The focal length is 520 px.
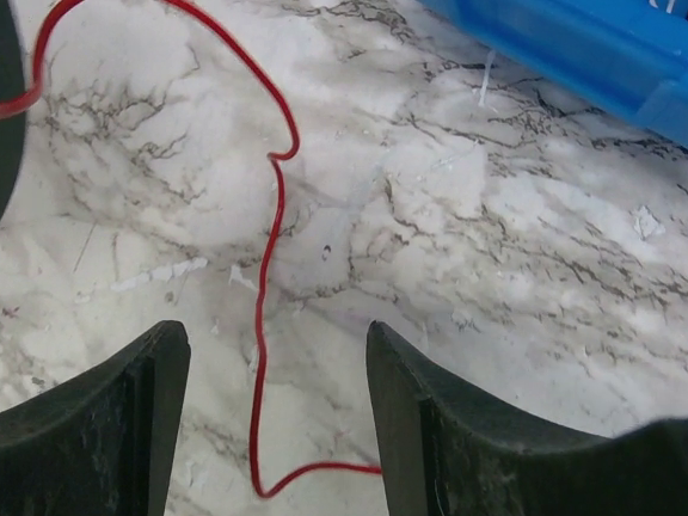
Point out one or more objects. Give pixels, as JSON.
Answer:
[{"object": "red cable", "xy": [263, 278]}]

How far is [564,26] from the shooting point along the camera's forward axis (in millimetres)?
153

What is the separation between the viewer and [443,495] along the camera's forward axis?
72 mm

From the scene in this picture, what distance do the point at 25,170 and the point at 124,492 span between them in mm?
268

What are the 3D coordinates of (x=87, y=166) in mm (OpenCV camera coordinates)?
(-142, -51, 275)

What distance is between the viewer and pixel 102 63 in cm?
28.1

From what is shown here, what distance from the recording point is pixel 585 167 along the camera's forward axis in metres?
0.194

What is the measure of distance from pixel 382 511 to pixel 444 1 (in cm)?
18.9

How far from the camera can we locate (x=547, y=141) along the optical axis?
0.653 feet

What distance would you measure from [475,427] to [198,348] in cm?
18.5

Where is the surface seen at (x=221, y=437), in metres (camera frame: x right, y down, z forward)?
(-0.055, 0.081, 0.227)

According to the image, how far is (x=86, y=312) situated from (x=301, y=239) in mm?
129

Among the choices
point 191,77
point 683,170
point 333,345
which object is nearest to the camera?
point 683,170

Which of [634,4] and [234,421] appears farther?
[234,421]

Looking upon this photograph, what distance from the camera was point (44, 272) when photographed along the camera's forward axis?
0.907 feet

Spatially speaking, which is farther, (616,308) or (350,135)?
(350,135)

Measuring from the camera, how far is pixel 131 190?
0.262m

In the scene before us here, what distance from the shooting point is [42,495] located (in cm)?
6.1
